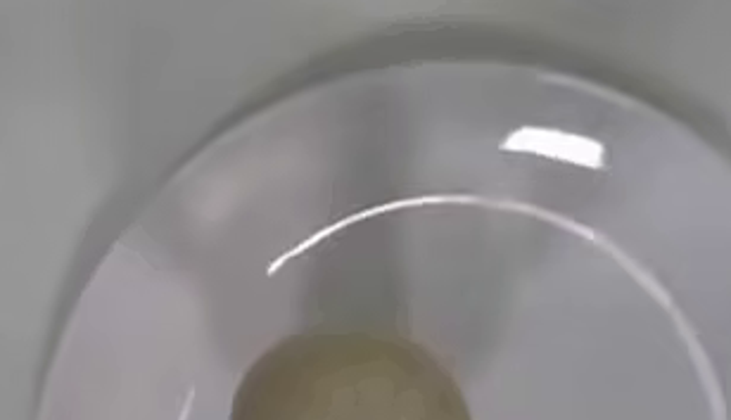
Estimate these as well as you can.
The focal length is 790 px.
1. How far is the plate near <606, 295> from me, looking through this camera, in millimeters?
317 mm, roughly.
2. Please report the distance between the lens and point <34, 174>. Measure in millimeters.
304 mm or so.
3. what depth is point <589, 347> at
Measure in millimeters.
Maybe 316 mm.
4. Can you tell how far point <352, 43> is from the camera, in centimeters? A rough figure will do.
Close to 32 cm.
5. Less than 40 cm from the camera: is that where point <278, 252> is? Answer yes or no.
yes
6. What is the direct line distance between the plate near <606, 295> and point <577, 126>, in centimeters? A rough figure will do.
About 7 cm apart.
